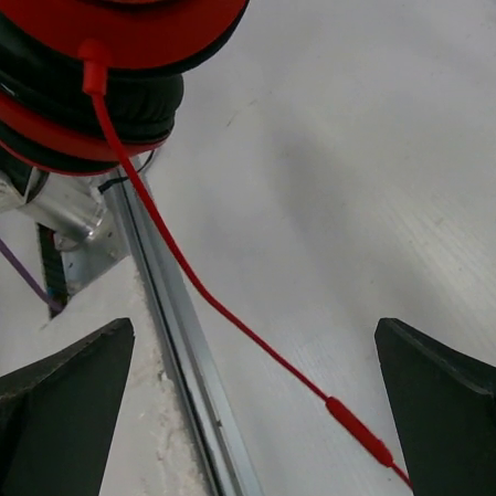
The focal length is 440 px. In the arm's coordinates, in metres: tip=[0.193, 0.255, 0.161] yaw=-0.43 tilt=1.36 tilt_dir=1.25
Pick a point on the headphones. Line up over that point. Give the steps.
Headphones: pixel (17, 40)
Going straight down, the gripper lands at: (376, 405)
Offset right in the picture ~ -0.043 m
Offset up in the picture ~ 0.078 m
Picture right, in the arm's axes = (cos(yaw), sin(yaw)) = (cos(-0.43), sin(-0.43)) = (0.909, -0.417)
Picture up, in the arm's axes = (-sin(yaw), cos(yaw)) = (0.417, 0.909)
Move = offset right * picture right + offset up * picture up = -0.043 * (0.909, -0.417) + 0.078 * (0.417, 0.909) = (-0.007, 0.089) m
Goal = tip + move = (0.193, 0.255) + (-0.007, 0.089) = (0.186, 0.344) m
Length of the move = sqrt((-0.007)**2 + 0.089**2) = 0.089 m
Lined up before the move (within 0.02 m)? 0.089 >= 0.02, so no
